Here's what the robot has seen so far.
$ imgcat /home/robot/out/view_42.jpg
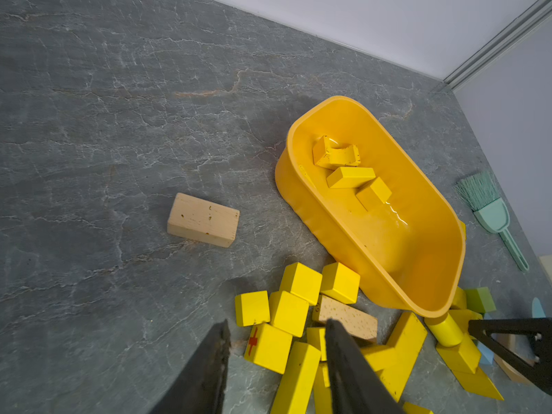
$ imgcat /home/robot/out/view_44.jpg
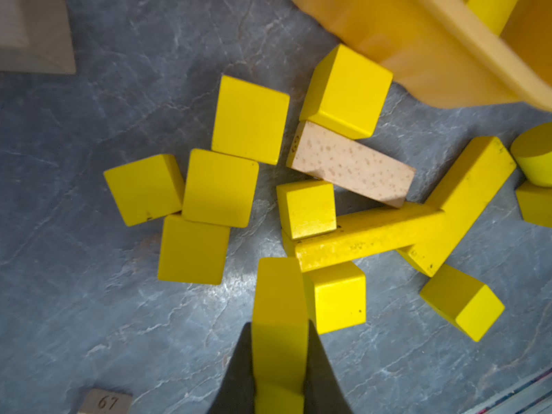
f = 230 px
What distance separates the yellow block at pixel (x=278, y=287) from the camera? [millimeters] ~79 mm
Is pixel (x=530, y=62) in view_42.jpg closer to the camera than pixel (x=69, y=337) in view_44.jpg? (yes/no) no
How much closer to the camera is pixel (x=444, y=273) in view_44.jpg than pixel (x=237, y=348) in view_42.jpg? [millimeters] 38 mm
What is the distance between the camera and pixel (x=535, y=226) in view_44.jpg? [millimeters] ~193 mm
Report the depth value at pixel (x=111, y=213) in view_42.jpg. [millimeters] ~207 mm
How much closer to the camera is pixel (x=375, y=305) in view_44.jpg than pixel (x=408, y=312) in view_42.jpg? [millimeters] 118 mm
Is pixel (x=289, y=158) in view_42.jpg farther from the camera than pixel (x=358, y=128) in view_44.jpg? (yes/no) yes
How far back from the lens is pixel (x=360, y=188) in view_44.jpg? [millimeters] ~135 mm
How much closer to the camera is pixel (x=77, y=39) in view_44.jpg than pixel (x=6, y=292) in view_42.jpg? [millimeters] 60 mm
